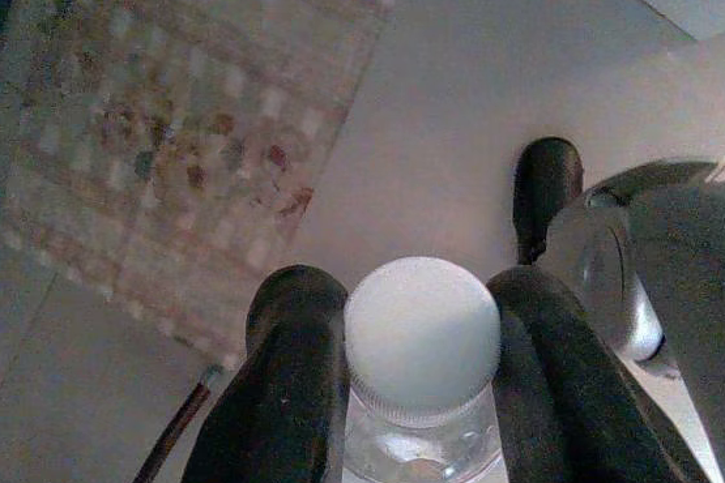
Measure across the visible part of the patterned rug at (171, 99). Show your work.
Physical size ≈ 40.8 cm
Edge pixels: (38, 42), (324, 164)
Apparent size = √((324 − 38)² + (164 − 42)²) = 311 px
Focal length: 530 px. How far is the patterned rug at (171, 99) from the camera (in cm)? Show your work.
Depth = focal length × physical size / apparent size = 530 × 40.8 / 311 = 69.5 cm
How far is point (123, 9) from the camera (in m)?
0.64
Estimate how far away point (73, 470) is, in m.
0.85
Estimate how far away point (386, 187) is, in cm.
62.6
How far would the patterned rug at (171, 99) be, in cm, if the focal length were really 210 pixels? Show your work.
Depth = focal length × physical size / apparent size = 210 × 40.8 / 311 = 27.5 cm
